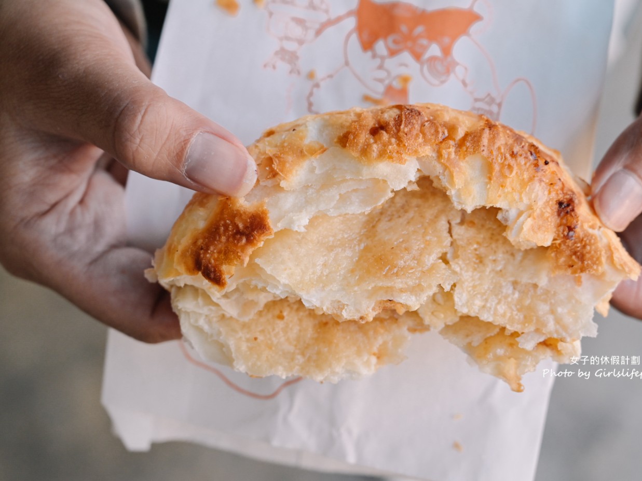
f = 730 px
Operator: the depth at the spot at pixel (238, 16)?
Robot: Looks like 23.4 cm.
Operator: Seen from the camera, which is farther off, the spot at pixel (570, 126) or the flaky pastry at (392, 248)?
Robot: Looks like the spot at pixel (570, 126).
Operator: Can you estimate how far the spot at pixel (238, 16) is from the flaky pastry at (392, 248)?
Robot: Roughly 10.5 cm.
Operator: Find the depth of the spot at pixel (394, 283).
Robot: 17.4 cm or so.
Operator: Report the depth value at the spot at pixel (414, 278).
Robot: The camera is 17.6 cm from the spot at pixel (414, 278).
